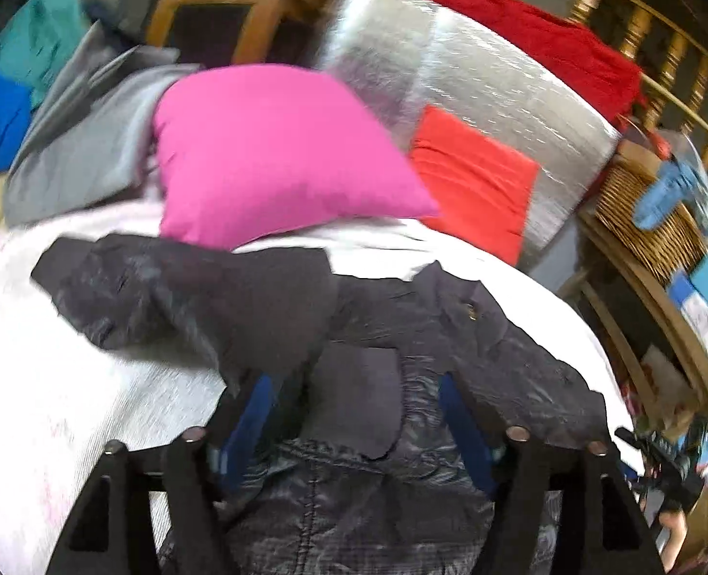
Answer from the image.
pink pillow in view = yes
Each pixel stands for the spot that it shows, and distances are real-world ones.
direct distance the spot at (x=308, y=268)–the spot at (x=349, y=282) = 8.0 centimeters
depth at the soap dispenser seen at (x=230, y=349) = soap dispenser not found
